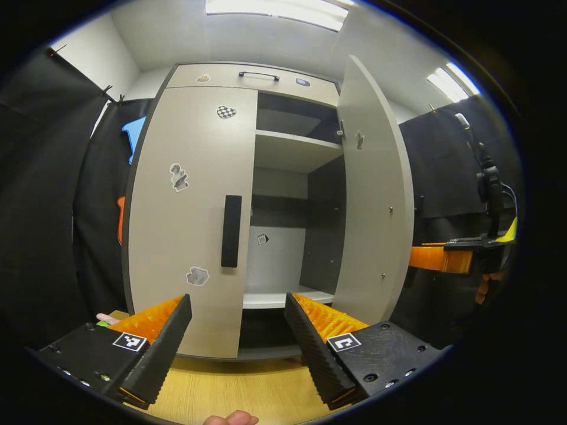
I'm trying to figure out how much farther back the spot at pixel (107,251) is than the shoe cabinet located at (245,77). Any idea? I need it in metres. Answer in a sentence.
From the viewpoint, the spot at pixel (107,251) is farther than the shoe cabinet located at (245,77) by approximately 0.148 metres.

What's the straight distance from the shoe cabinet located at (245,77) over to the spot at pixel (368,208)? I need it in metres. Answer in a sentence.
Measured point to point, the shoe cabinet located at (245,77) and the spot at pixel (368,208) are 0.471 metres apart.

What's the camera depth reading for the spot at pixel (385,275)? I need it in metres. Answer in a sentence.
The estimated depth of the spot at pixel (385,275) from the camera is 0.288 metres.

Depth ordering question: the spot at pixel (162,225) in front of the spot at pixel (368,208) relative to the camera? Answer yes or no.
yes

